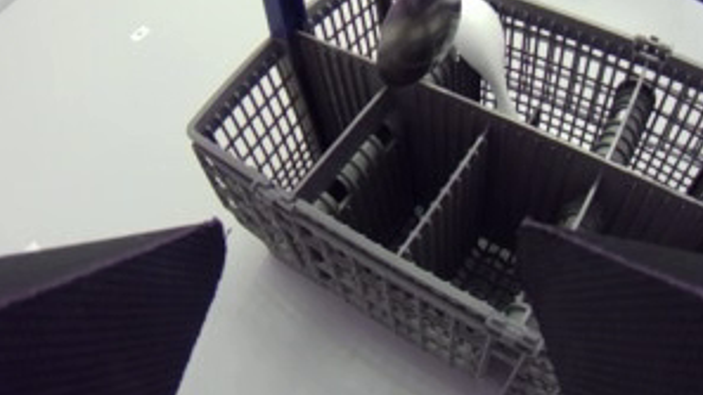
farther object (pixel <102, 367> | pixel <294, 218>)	pixel <294, 218>
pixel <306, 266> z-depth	27.8 cm
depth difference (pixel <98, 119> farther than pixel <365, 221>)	15.2 cm
